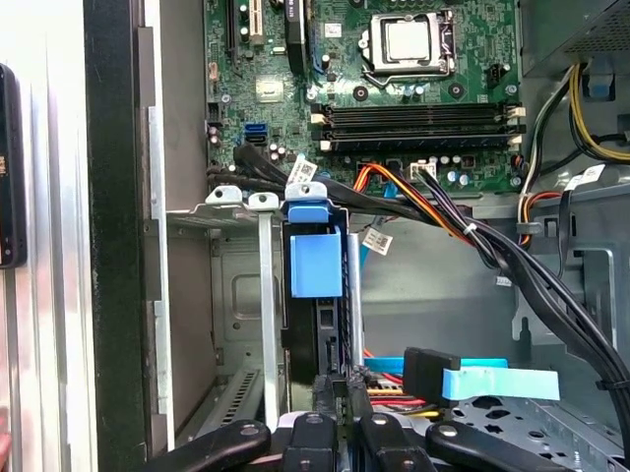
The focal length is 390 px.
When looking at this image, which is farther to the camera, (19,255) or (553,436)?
(19,255)

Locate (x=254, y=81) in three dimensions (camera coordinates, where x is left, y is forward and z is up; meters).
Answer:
(0.047, 0.302, 0.124)

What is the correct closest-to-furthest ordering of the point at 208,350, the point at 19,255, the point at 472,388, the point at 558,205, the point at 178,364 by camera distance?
the point at 472,388
the point at 178,364
the point at 558,205
the point at 208,350
the point at 19,255

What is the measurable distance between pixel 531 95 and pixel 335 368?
28.1 cm

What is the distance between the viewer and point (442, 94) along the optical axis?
0.991ft

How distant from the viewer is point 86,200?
321mm

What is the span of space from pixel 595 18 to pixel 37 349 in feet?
1.535

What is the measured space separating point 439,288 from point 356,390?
0.196m

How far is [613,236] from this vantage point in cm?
21.3

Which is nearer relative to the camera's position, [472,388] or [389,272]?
[472,388]

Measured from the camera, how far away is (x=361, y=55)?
302 millimetres

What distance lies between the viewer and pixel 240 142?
297 mm

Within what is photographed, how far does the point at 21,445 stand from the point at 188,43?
1.142ft

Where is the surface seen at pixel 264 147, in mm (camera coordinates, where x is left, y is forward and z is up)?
(39, 298, 71)

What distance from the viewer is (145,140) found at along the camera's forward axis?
14.9 cm

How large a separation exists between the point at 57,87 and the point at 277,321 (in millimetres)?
300

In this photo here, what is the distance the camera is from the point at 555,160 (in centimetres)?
31.1

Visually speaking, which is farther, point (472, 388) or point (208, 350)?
point (208, 350)

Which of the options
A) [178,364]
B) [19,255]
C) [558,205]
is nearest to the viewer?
[178,364]

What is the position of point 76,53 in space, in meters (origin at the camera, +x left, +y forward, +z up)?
(0.199, 0.321, 0.156)

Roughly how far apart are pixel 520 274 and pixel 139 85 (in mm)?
214

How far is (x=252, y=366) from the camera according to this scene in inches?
12.29

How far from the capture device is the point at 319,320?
6.54 inches
